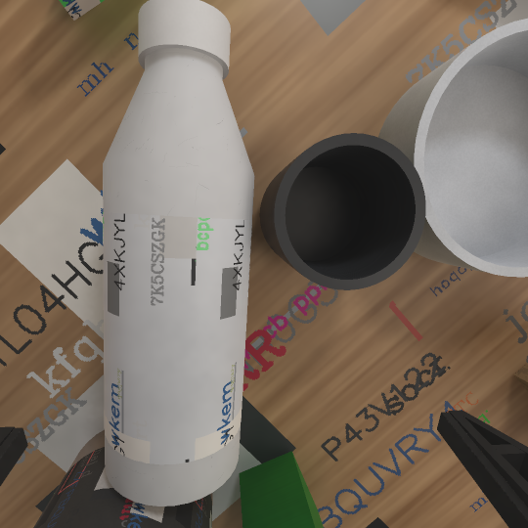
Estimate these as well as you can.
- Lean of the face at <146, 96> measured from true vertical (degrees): 51
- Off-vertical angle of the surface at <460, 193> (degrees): 90
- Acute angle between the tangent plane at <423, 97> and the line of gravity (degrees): 0
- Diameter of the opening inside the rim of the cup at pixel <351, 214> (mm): 42
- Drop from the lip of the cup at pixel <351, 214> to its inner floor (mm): 41
